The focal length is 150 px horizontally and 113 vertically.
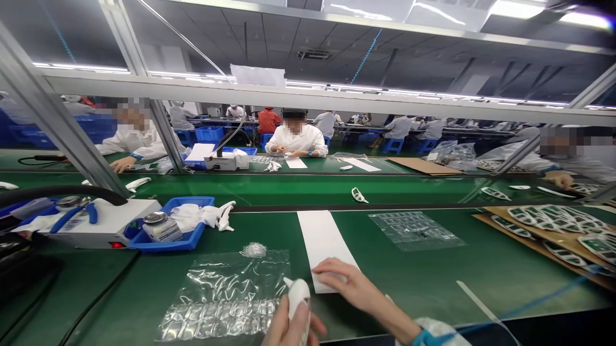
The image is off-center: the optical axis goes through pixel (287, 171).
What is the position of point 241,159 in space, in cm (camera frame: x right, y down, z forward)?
(-25.9, -8.7, 84.5)

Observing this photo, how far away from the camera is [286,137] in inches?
48.39

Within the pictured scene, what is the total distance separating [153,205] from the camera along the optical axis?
1.409 feet

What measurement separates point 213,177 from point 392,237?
2.987 feet

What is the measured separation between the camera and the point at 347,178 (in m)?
1.09

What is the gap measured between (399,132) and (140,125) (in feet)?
16.04

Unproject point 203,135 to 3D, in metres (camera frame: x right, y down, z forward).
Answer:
(-1.724, -0.974, 3.066)

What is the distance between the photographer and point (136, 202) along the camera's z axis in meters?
0.42

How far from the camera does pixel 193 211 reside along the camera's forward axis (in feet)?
1.62

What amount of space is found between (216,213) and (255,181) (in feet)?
1.68

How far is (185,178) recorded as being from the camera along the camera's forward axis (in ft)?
2.75

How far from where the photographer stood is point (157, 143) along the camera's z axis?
0.99 m

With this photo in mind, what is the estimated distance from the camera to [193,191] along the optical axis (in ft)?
3.04

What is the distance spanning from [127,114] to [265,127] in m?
2.49

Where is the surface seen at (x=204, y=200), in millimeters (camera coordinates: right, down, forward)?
(-288, 138, 522)

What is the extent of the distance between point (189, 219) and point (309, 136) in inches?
39.91

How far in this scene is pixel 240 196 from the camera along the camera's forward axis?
1005 mm
